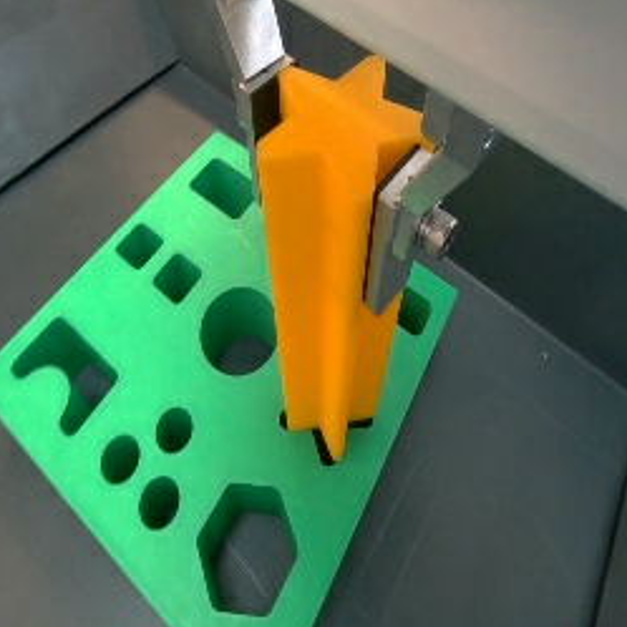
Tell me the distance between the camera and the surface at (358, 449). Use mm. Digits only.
231

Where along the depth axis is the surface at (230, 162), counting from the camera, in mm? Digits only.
327

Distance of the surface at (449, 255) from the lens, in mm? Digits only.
359

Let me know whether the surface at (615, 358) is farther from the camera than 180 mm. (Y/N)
Y

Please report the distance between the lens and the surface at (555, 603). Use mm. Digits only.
246

